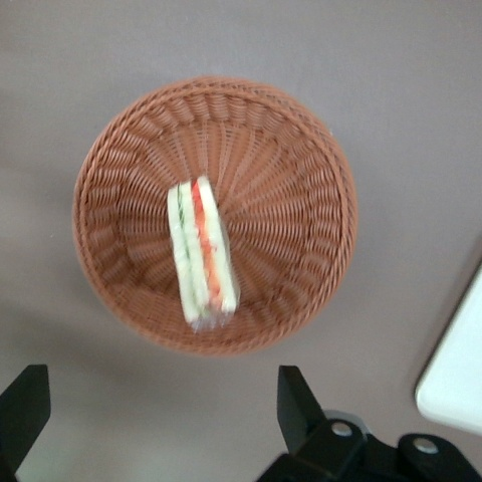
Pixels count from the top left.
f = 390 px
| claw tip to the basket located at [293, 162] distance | 12.6 in. |
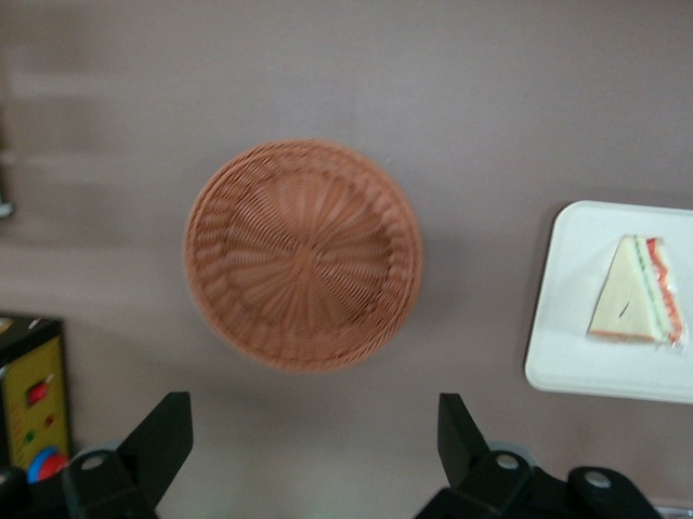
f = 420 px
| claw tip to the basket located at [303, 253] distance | 15.7 in. |
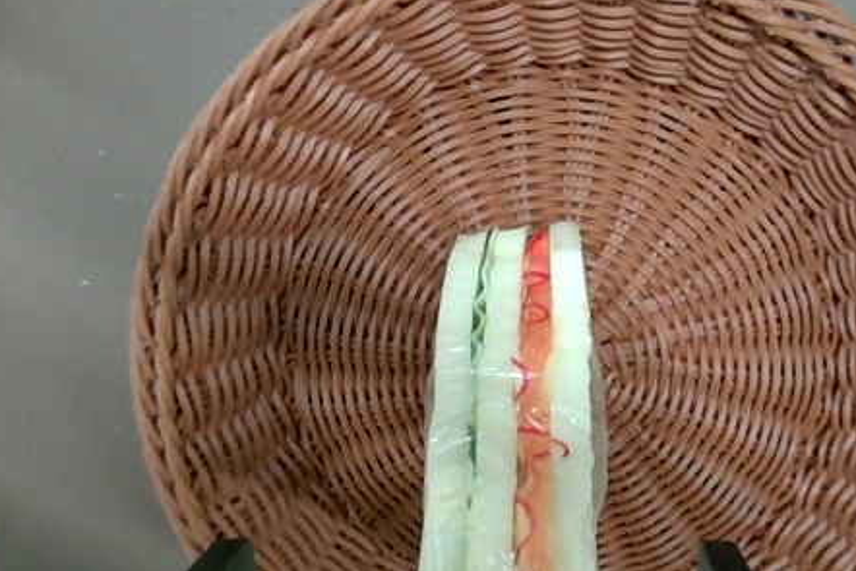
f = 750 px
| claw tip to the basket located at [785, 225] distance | 7.2 in. |
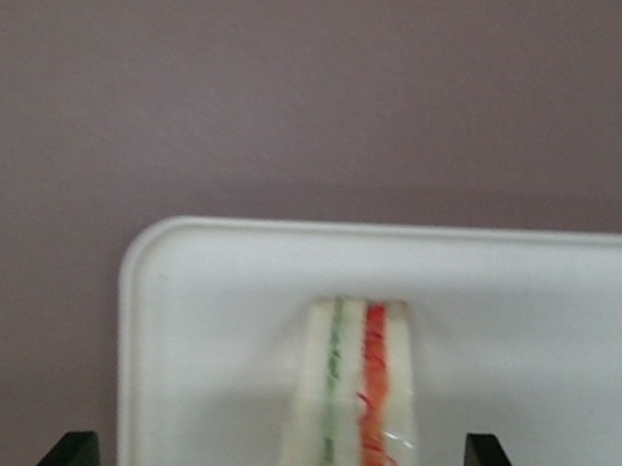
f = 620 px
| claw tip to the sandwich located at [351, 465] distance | 4.0 in. |
